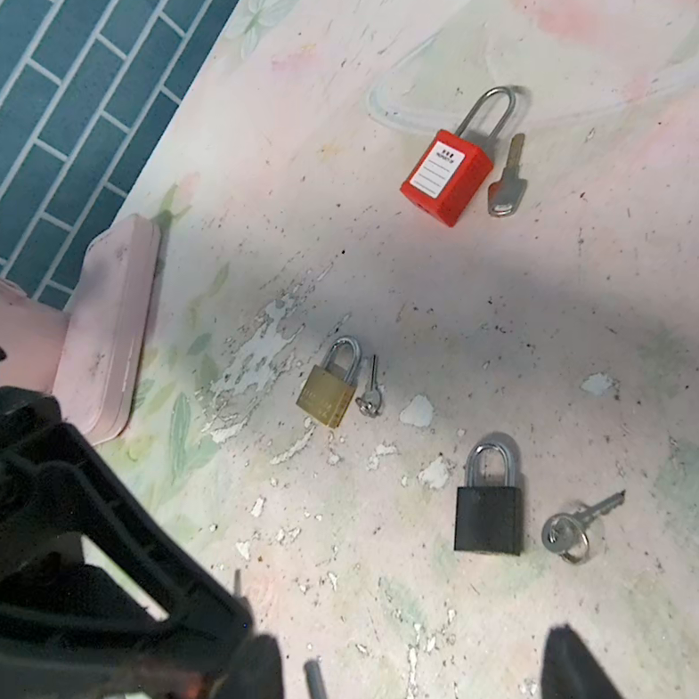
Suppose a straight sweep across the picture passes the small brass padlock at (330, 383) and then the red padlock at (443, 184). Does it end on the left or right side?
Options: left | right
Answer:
right
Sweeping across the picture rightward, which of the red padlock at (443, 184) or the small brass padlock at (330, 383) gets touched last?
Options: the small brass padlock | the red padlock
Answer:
the red padlock
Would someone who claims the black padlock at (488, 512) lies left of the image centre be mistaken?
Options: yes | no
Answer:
yes
